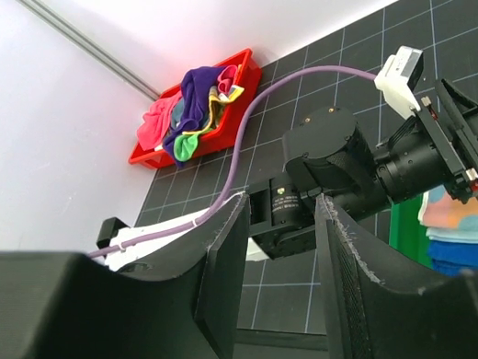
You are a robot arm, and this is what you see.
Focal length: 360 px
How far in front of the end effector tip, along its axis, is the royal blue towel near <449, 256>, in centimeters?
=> 10.1 centimeters
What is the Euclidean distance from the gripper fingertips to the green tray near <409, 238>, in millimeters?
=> 355 millimeters
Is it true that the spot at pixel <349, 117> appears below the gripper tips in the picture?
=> no
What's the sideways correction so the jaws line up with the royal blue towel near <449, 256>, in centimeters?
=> right by 19.3 centimeters
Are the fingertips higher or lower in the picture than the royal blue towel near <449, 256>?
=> higher
